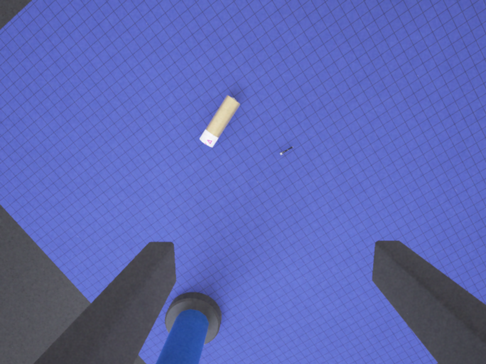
- in-plane offset from the gripper axis to the battery at x=219, y=120: left by 54 mm / up by 77 mm
- delta to the surface at x=364, y=144 (gripper frame): right by 145 mm / up by 45 mm / forward by 274 mm
- L/R offset from the gripper to the surface at x=369, y=237: right by 165 mm
